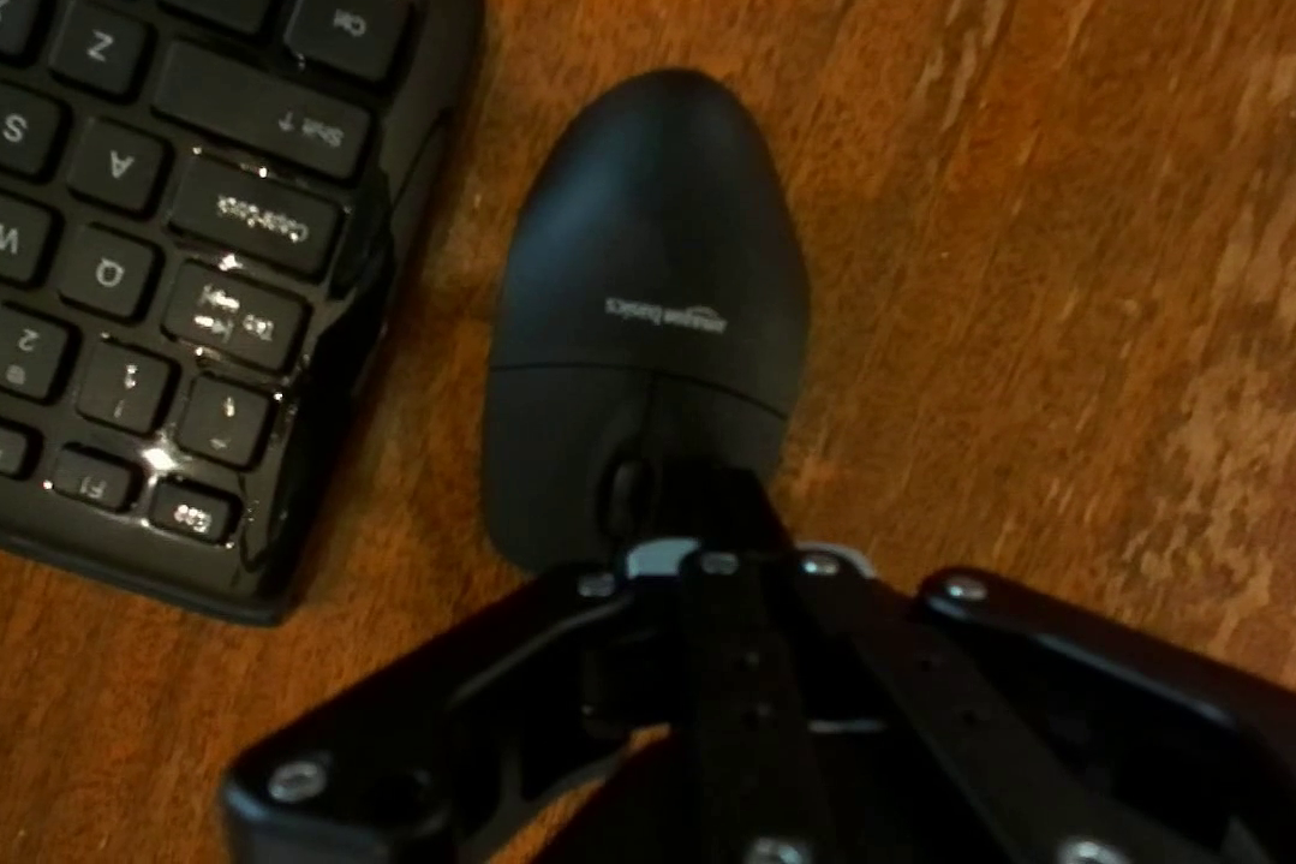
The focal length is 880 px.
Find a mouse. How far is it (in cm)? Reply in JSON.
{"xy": [649, 252], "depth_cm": 15.7}
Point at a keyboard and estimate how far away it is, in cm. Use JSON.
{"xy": [18, 238], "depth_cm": 15.8}
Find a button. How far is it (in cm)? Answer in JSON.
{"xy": [715, 424], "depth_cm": 16.3}
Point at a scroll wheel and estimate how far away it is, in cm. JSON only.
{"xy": [628, 494], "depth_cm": 16.6}
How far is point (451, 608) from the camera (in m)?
0.194
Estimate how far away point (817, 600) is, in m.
0.118
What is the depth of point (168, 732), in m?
0.193
